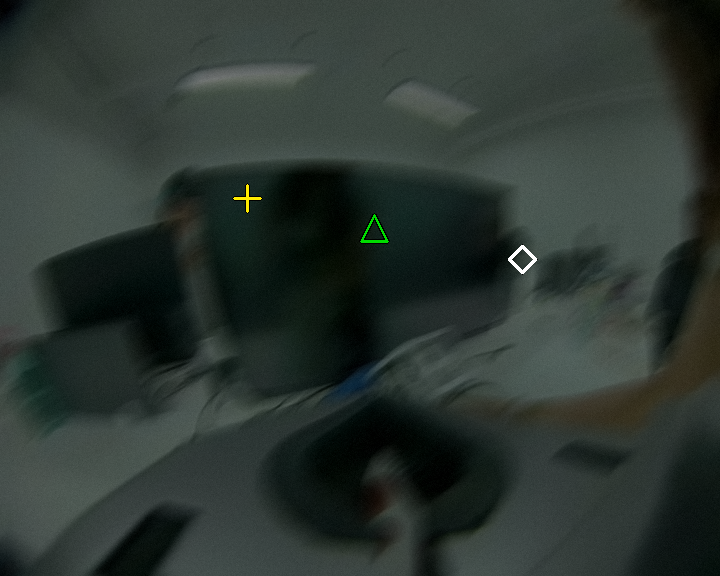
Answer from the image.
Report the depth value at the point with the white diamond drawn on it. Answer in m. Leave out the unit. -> 2.558
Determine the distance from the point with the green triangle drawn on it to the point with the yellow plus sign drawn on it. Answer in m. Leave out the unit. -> 0.185
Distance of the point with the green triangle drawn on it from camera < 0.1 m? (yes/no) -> no
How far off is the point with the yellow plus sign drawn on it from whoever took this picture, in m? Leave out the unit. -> 0.241
